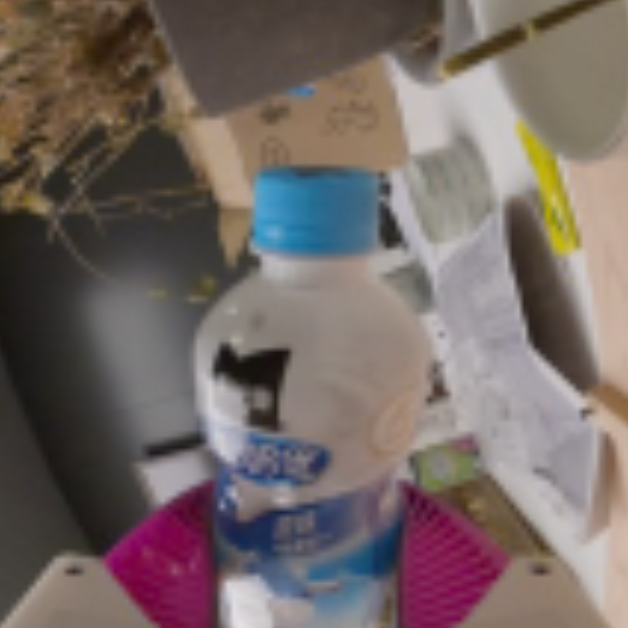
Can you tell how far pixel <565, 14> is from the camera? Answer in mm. 123
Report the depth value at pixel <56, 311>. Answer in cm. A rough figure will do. 250
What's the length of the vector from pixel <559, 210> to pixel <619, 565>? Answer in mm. 280
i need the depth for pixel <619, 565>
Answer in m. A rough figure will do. 0.32
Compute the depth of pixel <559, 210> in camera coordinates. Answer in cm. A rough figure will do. 29
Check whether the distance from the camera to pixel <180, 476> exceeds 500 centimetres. No.
